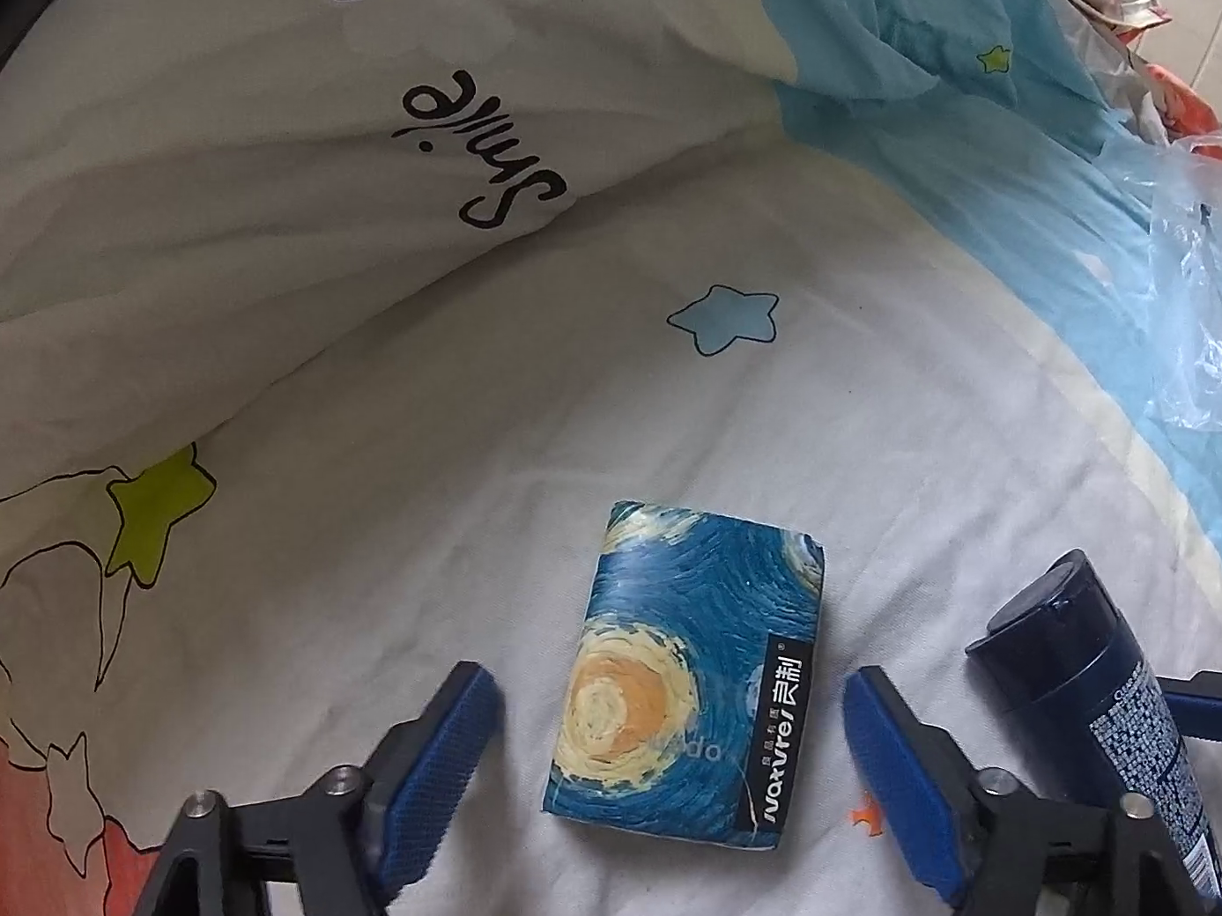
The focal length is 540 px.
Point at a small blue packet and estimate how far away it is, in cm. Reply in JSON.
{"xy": [681, 731], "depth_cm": 9.0}
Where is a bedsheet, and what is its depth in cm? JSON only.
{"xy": [838, 298], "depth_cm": 15.8}
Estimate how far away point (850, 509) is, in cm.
13.1
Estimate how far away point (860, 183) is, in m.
0.186
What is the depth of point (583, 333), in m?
0.150
